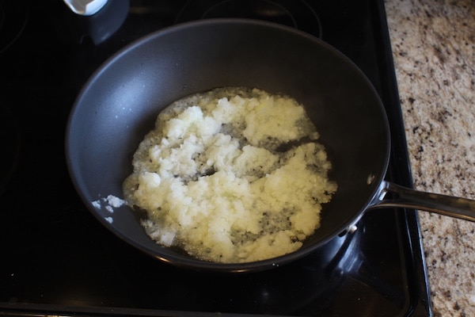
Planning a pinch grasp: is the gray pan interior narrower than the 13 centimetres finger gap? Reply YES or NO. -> NO
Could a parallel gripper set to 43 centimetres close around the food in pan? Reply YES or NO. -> YES
